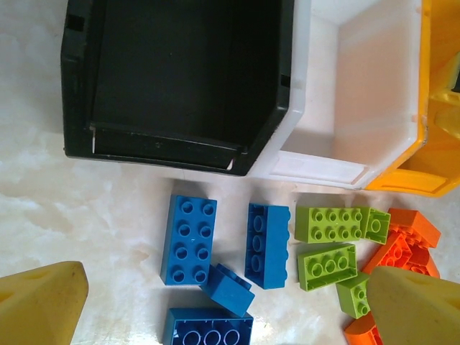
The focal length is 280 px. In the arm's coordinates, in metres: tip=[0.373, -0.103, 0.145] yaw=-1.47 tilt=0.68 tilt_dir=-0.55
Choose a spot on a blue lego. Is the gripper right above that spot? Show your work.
Blue lego: at (228, 290)
Going straight down, the gripper lands at: (150, 231)
Offset right in the image ≈ 0.050 m
Offset up in the image ≈ -0.041 m
Image right, in the arm's axes = (cos(yaw), sin(yaw)) = (cos(-1.47), sin(-1.47)) = (0.101, -0.995)
Image up, in the arm's axes = (-sin(yaw), cos(yaw)) = (0.995, 0.101)
Move = offset right * image right + offset up * image up = 0.050 * (0.101, -0.995) + (-0.041) * (0.995, 0.101) = (-0.036, -0.054) m
Target = tip + move = (0.373, -0.103) + (-0.036, -0.054) = (0.337, -0.157) m
Distance to move = sqrt((-0.036)^2 + (-0.054)^2) = 0.065 m
Lined up (within 0.02 m)? 0.065 >= 0.02, so no
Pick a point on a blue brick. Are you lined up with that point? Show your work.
Blue brick: at (185, 262)
Going straight down, the gripper lands at: (150, 231)
Offset right in the image ≈ 0.022 m
Offset up in the image ≈ -0.021 m
Image right, in the arm's axes = (cos(yaw), sin(yaw)) = (cos(-1.47), sin(-1.47)) = (0.101, -0.995)
Image up, in the arm's axes = (-sin(yaw), cos(yaw)) = (0.995, 0.101)
Move = offset right * image right + offset up * image up = 0.022 * (0.101, -0.995) + (-0.021) * (0.995, 0.101) = (-0.019, -0.024) m
Target = tip + move = (0.373, -0.103) + (-0.019, -0.024) = (0.354, -0.127) m
Distance to move = sqrt((-0.019)^2 + (-0.024)^2) = 0.031 m
Lined up (within 0.02 m)? 0.031 >= 0.02, so no
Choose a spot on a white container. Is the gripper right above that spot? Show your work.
White container: at (356, 125)
Going straight down, the gripper lands at: (150, 231)
Offset right in the image ≈ 0.175 m
Offset up in the image ≈ 0.091 m
Image right, in the arm's axes = (cos(yaw), sin(yaw)) = (cos(-1.47), sin(-1.47)) = (0.101, -0.995)
Image up, in the arm's axes = (-sin(yaw), cos(yaw)) = (0.995, 0.101)
Move = offset right * image right + offset up * image up = 0.175 * (0.101, -0.995) + 0.091 * (0.995, 0.101) = (0.108, -0.165) m
Target = tip + move = (0.373, -0.103) + (0.108, -0.165) = (0.481, -0.268) m
Distance to move = sqrt(0.108^2 + (-0.165)^2) = 0.197 m
Lined up (within 0.02 m)? 0.197 >= 0.02, so no
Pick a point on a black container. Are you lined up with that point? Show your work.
Black container: at (175, 83)
Going straight down, the gripper lands at: (150, 231)
Offset right in the image ≈ 0.016 m
Offset up in the image ≈ 0.115 m
Image right, in the arm's axes = (cos(yaw), sin(yaw)) = (cos(-1.47), sin(-1.47)) = (0.101, -0.995)
Image up, in the arm's axes = (-sin(yaw), cos(yaw)) = (0.995, 0.101)
Move = offset right * image right + offset up * image up = 0.016 * (0.101, -0.995) + 0.115 * (0.995, 0.101) = (0.116, -0.004) m
Target = tip + move = (0.373, -0.103) + (0.116, -0.004) = (0.489, -0.107) m
Distance to move = sqrt(0.116^2 + (-0.004)^2) = 0.116 m
Lined up (within 0.02 m)? 0.116 >= 0.02, so no
